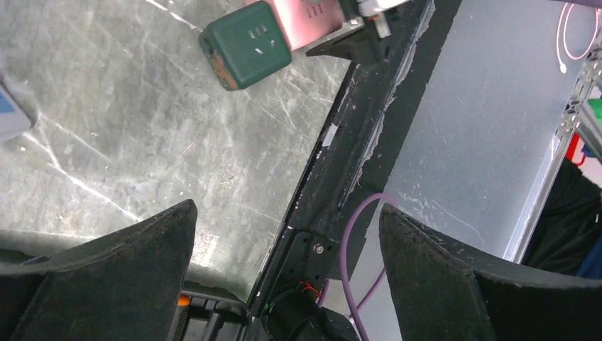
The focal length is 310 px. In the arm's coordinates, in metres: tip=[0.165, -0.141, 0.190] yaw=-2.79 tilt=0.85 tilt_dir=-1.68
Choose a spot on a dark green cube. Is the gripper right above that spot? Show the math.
Dark green cube: pixel (241, 39)
Where the gripper would land: (213, 164)
Offset right in the image: about 0.013 m
Offset up in the image: about 0.108 m
Image right, in the arm's axes = (cos(yaw), sin(yaw)) = (cos(-2.79), sin(-2.79)) = (-0.939, -0.344)
Image up, in the arm's axes = (-sin(yaw), cos(yaw)) = (0.344, -0.939)
Move = offset right * image right + offset up * image up = 0.013 * (-0.939, -0.344) + 0.108 * (0.344, -0.939) = (0.025, -0.106) m
Target = tip + move = (0.165, -0.141) + (0.025, -0.106) = (0.190, -0.247) m
Distance to move = sqrt(0.025^2 + (-0.106)^2) = 0.109 m
Lined up (within 0.02 m)? 0.109 >= 0.02, so no
